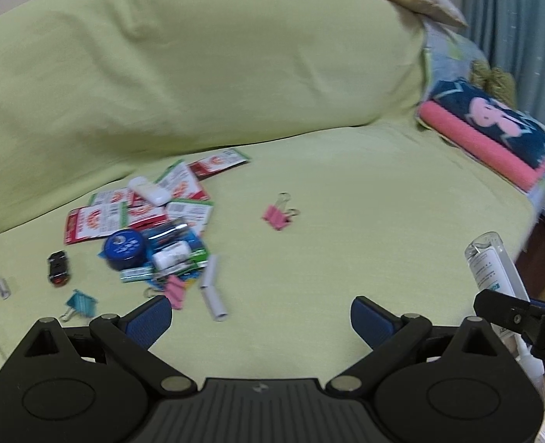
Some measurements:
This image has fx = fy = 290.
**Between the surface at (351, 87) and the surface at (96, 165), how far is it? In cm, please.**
About 65.7 centimetres

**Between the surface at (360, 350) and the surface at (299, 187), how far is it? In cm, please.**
About 31.1 centimetres

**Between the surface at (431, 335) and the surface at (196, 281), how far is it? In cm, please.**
About 31.9 centimetres

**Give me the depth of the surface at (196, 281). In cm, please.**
About 36.2 centimetres

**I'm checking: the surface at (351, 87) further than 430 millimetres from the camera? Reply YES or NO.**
YES

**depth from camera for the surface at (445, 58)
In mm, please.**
About 812 millimetres

